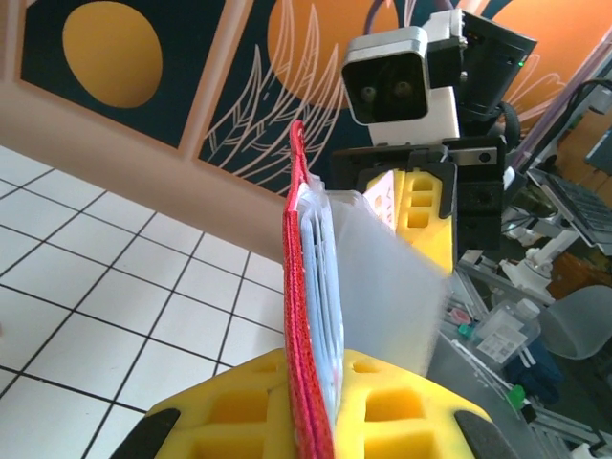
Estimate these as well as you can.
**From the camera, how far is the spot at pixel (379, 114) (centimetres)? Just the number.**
21.1

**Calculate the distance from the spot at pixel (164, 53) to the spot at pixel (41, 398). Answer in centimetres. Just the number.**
56.8

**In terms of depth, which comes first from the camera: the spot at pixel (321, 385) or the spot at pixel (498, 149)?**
spot at pixel (321, 385)

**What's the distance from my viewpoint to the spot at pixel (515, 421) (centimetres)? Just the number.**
71.6

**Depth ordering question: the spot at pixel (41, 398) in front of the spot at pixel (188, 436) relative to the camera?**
No

